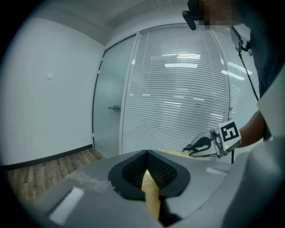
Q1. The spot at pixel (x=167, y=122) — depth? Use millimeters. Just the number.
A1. 614

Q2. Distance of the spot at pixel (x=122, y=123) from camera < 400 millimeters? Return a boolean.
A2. False

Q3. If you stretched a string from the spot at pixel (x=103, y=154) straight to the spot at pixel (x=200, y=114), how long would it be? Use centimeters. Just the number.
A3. 167.0

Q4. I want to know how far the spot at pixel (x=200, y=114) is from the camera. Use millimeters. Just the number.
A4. 490

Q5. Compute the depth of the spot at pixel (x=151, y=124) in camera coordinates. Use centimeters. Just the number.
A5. 67.9

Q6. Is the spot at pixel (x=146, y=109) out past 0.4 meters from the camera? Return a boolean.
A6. True

